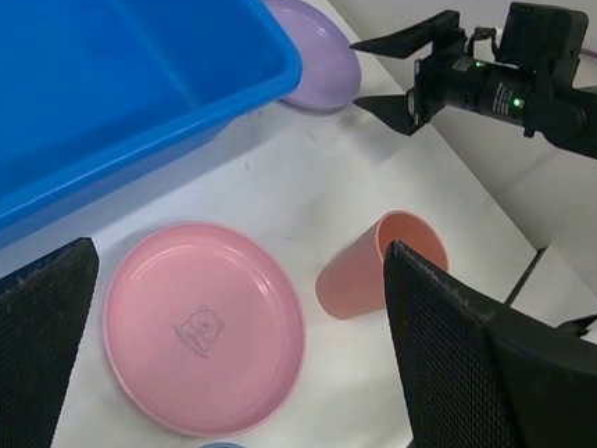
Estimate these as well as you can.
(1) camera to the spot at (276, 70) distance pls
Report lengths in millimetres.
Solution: 533 mm.
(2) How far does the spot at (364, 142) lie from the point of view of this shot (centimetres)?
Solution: 75.9 cm.
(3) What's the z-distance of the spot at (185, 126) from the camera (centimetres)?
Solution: 42.4 cm.
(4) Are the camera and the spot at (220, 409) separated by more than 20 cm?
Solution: Yep.
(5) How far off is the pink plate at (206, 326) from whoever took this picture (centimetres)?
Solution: 51.8 cm.
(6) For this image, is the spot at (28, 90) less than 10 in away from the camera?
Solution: Nope.
